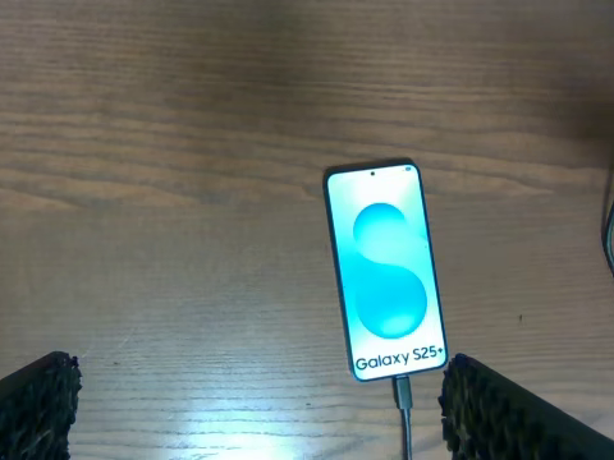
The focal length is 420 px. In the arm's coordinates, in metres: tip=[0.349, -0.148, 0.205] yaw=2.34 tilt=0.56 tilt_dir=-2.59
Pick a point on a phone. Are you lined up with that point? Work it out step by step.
Phone: pixel (372, 191)
Spot straight below the gripper: (223, 301)
Offset right in the image ≈ 0.110 m
Offset up in the image ≈ 0.083 m
Image right, in the arm's axes = (cos(yaw), sin(yaw)) = (cos(2.34), sin(2.34)) = (-0.696, 0.718)
Image up, in the arm's axes = (-sin(yaw), cos(yaw)) = (-0.718, -0.696)
Move = offset right × image right + offset up × image up = 0.110 × (-0.696, 0.718) + 0.083 × (-0.718, -0.696) = (-0.136, 0.021) m
Target = tip + move = (0.349, -0.148) + (-0.136, 0.021) = (0.213, -0.127) m
Distance to move = √((-0.136)² + 0.021²) = 0.138 m
Lined up (within 0.02 m)? 0.138 ≥ 0.02, so no
